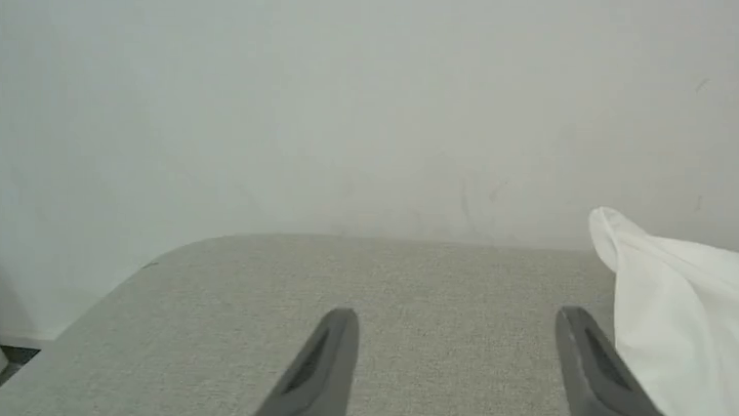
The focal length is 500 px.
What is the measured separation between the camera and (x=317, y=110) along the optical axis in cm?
59.0

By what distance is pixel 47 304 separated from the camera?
2.908ft

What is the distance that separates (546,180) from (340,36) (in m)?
0.264

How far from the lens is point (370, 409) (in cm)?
27.6

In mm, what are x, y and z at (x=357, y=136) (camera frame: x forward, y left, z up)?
(590, 13, 78)

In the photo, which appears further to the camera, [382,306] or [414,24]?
[414,24]

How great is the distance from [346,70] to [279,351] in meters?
0.326

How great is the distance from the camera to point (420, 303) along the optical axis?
1.185 ft

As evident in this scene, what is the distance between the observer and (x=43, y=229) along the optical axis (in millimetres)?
803

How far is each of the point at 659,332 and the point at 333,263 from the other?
10.64 inches

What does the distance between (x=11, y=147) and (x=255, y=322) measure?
547 mm

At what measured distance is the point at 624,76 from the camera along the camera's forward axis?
1.542 ft

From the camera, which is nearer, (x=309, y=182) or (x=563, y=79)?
(x=563, y=79)

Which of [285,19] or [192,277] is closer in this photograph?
[192,277]

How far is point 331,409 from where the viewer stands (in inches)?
3.28

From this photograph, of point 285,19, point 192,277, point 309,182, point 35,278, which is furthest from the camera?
point 35,278

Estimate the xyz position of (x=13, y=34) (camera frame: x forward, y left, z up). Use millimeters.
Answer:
(656, 395, 194)

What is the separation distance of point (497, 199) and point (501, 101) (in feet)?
0.372

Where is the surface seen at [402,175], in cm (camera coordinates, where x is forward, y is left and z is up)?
(59.6, -3.8, 3.6)

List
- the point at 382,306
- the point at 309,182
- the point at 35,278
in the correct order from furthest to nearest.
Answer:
the point at 35,278
the point at 309,182
the point at 382,306

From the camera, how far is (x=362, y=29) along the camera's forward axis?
0.534 metres

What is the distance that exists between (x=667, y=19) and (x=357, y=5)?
297mm

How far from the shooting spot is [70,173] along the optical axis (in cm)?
73.5
